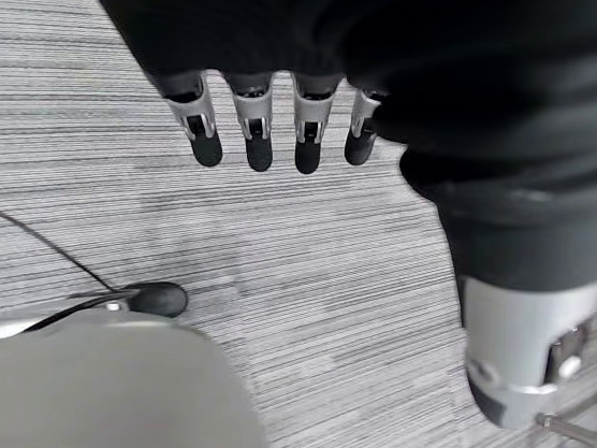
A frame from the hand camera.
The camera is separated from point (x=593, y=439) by 74.1 centimetres.
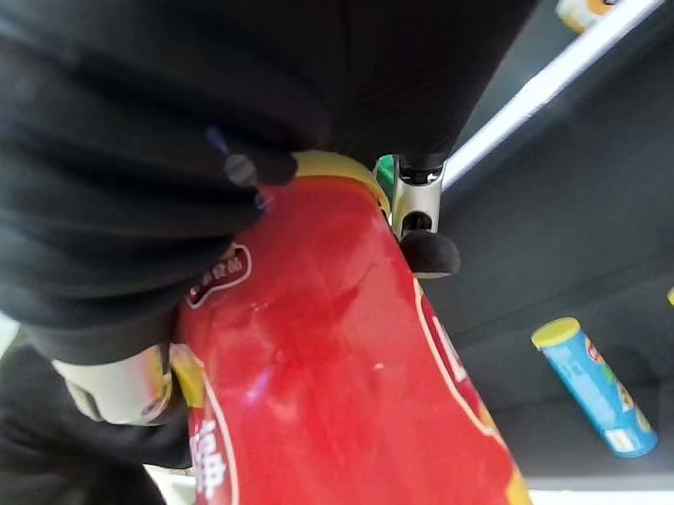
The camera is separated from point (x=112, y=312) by 6.1 centimetres.
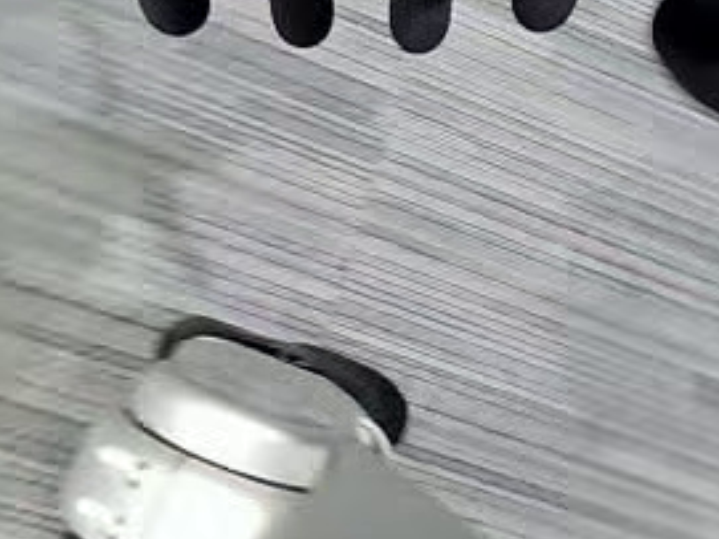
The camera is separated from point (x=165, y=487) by 27.3 centimetres.
